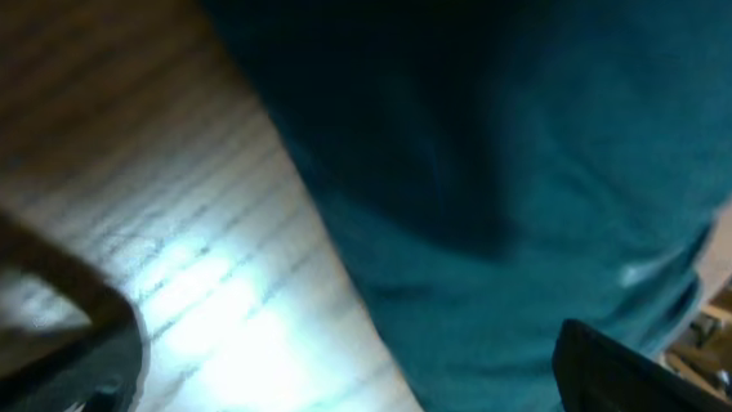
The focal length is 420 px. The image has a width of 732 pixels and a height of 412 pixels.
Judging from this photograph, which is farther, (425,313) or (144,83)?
(425,313)

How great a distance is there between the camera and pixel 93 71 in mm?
72

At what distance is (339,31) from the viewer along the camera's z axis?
0.294 ft

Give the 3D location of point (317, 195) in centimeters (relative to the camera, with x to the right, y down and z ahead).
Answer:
(-1.3, -0.3, 10.9)

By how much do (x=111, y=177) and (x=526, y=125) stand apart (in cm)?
11.2

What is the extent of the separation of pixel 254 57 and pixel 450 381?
145 mm

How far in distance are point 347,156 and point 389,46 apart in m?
0.03

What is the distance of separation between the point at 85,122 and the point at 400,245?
0.282 feet

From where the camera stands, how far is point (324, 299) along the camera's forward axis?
0.408ft

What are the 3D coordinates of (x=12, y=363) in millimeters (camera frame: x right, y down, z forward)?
(-73, 33, 83)

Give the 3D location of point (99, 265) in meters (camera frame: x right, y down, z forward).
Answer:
(-0.056, 0.013, 0.085)

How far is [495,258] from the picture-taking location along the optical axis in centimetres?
14.8

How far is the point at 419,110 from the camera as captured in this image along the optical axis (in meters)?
0.11

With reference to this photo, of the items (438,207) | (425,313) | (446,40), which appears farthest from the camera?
(425,313)

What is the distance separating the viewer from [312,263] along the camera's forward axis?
0.384ft

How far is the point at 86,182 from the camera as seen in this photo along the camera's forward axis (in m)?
0.08

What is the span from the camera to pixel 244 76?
8.8cm

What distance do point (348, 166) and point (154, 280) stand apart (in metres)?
0.05

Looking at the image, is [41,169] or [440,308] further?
[440,308]

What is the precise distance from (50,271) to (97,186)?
0.064 feet

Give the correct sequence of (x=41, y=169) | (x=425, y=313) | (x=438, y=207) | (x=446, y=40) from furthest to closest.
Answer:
(x=425, y=313)
(x=438, y=207)
(x=446, y=40)
(x=41, y=169)

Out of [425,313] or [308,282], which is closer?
[308,282]

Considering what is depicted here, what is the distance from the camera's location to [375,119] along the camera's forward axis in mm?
104
